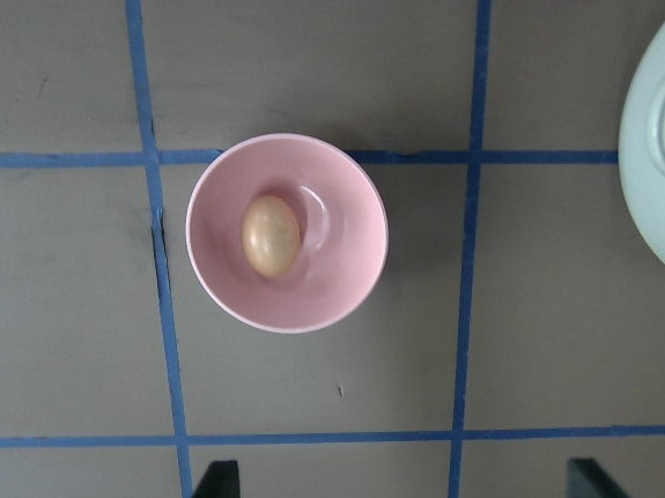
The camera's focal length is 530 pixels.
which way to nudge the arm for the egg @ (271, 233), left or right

left

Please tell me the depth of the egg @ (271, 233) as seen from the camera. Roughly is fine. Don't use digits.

three hundred seventy-three millimetres

